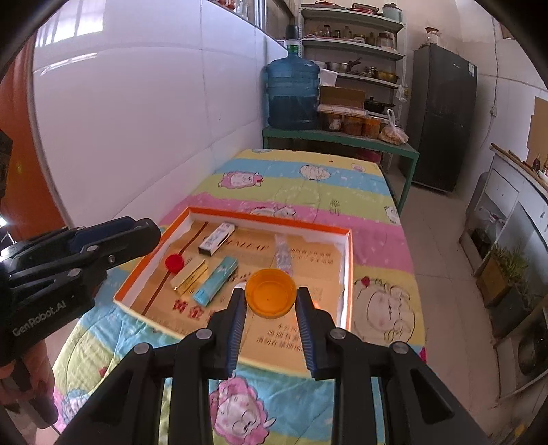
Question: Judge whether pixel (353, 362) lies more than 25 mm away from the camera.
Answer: yes

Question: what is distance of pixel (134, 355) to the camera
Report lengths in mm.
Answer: 58 mm

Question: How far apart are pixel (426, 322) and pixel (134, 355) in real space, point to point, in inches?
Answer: 41.3 in

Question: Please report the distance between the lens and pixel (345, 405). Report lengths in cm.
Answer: 4.3 cm

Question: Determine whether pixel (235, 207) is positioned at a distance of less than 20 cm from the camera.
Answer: no

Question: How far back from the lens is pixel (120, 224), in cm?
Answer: 13.2 cm

